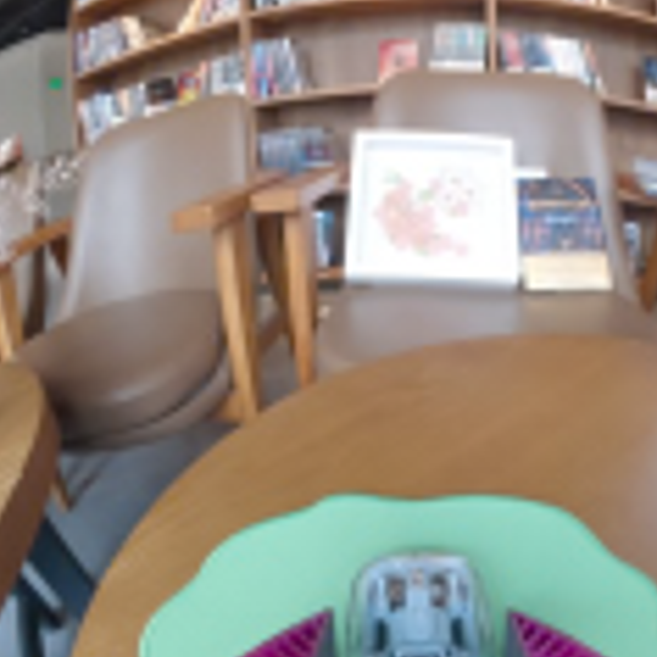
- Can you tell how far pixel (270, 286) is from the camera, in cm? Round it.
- 119 cm
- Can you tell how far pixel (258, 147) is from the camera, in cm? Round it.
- 185 cm
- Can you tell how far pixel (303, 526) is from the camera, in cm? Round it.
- 25 cm
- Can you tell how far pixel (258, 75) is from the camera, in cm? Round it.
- 171 cm
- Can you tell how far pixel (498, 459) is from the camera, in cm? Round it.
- 28 cm
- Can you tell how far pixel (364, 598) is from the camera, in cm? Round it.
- 19 cm
